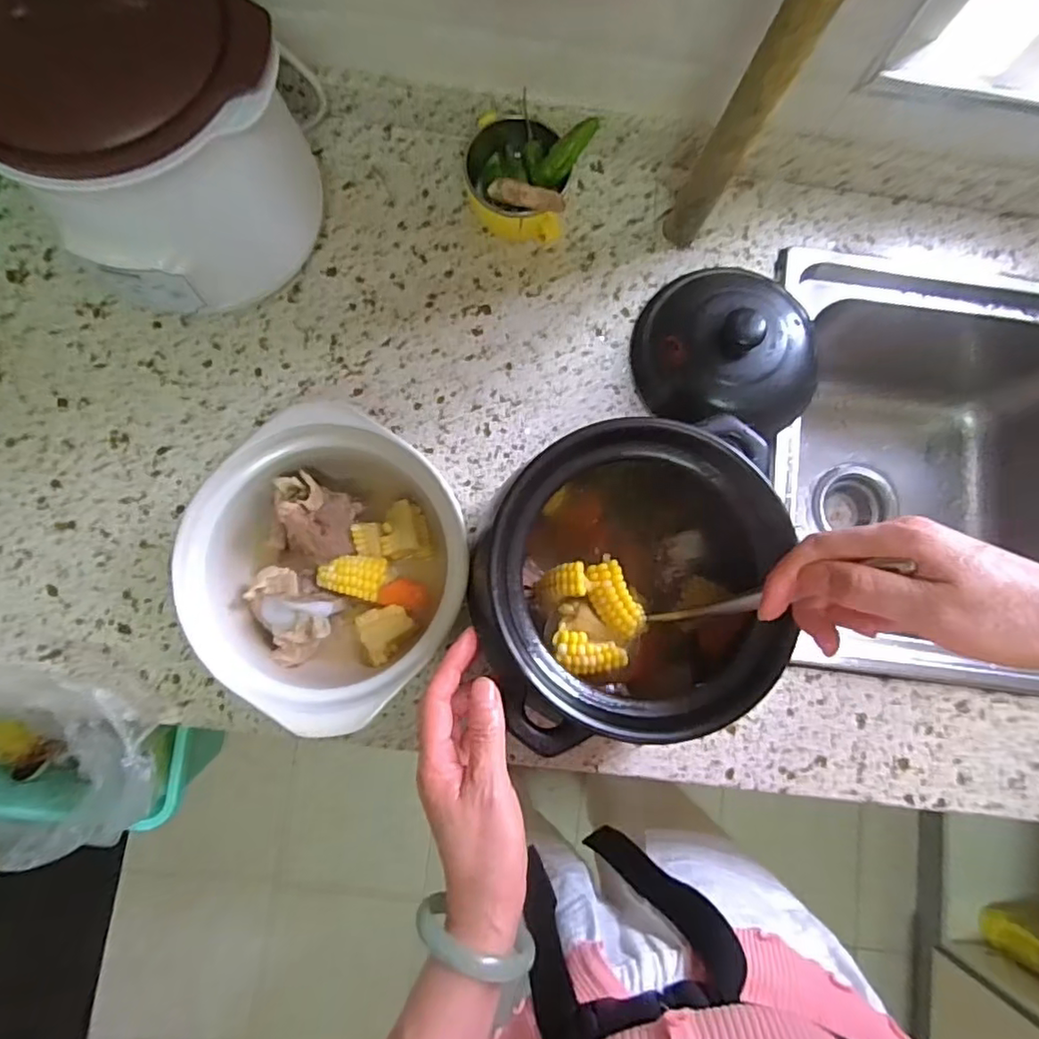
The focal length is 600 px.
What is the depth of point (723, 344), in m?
0.512
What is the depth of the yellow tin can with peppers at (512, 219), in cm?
56.0
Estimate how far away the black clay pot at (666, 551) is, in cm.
44.8
